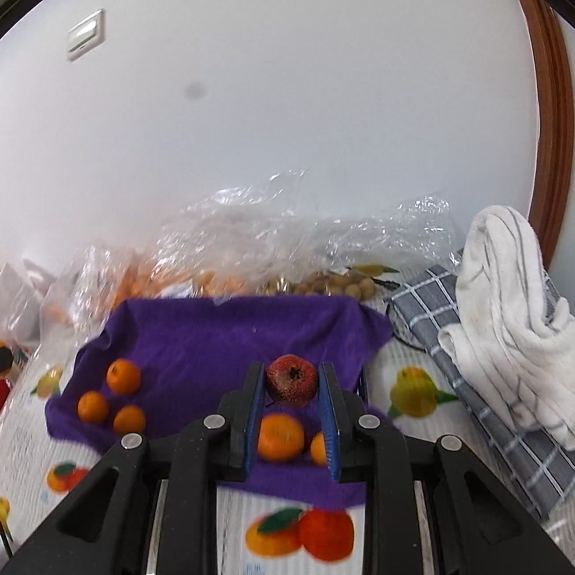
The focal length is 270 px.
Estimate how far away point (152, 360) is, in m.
0.30
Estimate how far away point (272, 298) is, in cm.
32.7
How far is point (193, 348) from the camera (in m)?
0.31
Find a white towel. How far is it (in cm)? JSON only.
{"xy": [505, 352], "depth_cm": 19.1}
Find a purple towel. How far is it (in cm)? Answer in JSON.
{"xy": [193, 350], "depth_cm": 31.1}
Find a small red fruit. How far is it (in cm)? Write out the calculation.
Location: (291, 378)
Endpoints: (291, 354), (291, 407)
Size in pixels = 407 − 354 = 53 px
Real size ≈ 2.3 cm
Distance from the camera = focal length × real size ÷ size in pixels = 270 × 2.3 ÷ 53 = 11.7 cm
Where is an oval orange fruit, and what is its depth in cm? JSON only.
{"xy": [281, 436], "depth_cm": 19.4}
